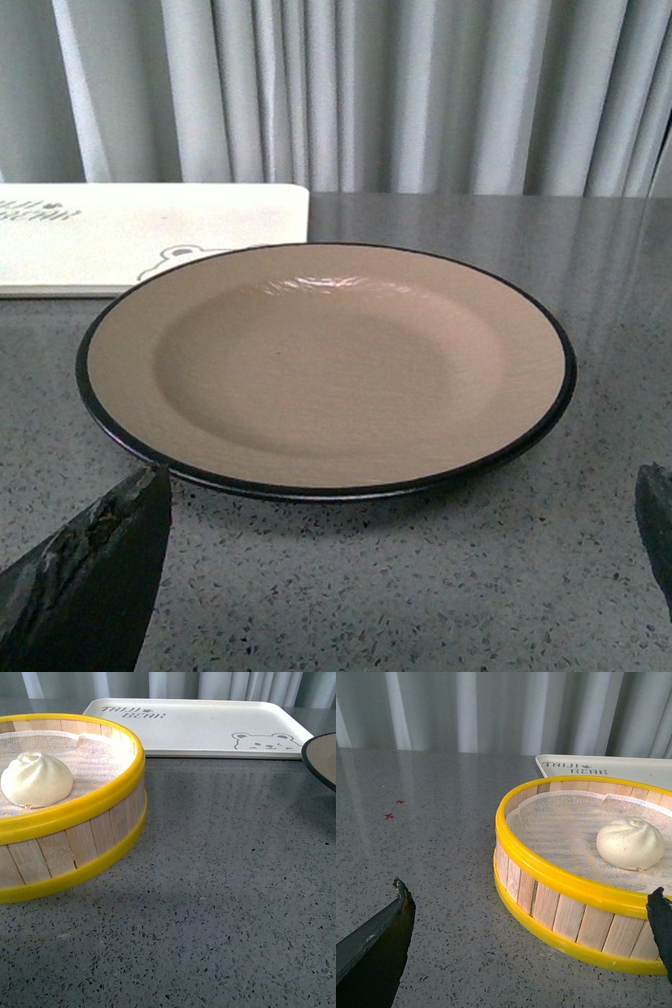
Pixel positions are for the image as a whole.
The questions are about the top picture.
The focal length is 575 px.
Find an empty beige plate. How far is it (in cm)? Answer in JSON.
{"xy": [328, 360], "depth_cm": 31.4}
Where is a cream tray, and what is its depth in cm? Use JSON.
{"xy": [87, 238], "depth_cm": 51.7}
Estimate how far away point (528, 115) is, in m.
0.629
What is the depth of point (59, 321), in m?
0.380
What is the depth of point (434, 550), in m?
0.221
